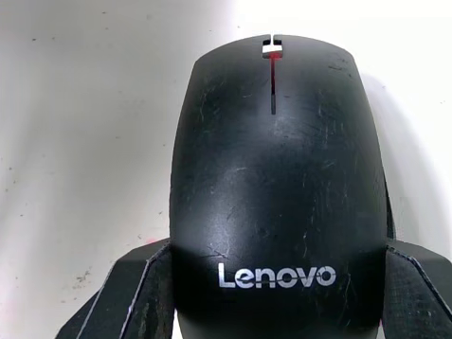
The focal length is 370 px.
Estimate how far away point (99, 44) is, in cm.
17.7
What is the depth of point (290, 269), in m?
0.082
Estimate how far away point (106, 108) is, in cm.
16.7
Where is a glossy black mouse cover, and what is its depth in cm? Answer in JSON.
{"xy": [278, 201], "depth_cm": 8.5}
